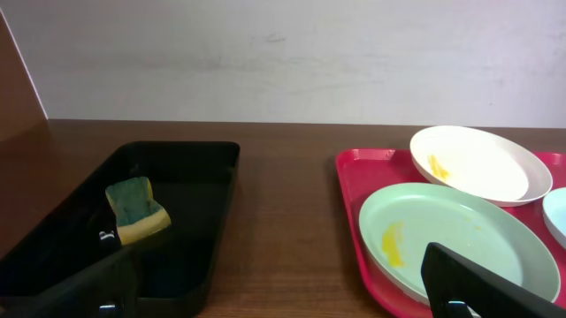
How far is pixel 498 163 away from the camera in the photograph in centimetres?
45.7

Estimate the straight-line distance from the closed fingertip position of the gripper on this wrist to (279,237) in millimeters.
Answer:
245

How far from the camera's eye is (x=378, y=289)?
277 millimetres

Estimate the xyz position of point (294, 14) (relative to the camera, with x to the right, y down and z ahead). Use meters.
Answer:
(0.021, -0.269, 0.530)

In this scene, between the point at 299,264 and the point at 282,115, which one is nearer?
the point at 299,264

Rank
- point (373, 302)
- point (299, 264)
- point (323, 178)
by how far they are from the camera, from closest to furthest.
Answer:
1. point (373, 302)
2. point (299, 264)
3. point (323, 178)

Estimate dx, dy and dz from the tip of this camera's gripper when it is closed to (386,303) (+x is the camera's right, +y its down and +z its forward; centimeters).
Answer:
(9.2, 9.4, 15.8)

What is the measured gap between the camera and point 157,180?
433 mm

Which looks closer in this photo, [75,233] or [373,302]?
[373,302]

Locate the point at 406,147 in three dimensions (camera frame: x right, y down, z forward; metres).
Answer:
(0.229, -0.023, 0.536)

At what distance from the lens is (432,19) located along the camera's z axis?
519 millimetres

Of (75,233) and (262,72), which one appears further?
(262,72)

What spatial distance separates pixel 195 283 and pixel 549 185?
471mm

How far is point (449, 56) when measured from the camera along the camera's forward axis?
0.548m

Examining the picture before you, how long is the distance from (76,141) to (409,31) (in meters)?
0.674

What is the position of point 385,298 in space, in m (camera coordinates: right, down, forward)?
(0.095, 0.131, 0.268)

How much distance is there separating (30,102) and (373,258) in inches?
29.77

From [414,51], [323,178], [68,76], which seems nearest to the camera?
[323,178]

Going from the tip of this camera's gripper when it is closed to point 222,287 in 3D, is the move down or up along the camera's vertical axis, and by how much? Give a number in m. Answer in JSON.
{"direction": "down", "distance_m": 0.091}

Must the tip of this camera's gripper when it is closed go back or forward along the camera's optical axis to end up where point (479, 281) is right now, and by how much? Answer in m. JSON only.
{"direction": "back", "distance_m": 0.026}

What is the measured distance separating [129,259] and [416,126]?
638 mm

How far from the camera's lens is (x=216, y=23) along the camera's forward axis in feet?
1.789

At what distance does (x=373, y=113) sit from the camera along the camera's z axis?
24.28 inches

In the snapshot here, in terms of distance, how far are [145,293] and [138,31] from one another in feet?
1.647

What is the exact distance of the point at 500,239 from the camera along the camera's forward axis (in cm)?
32.6

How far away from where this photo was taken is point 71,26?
56.1 centimetres

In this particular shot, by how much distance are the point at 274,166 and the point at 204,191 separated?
0.394ft
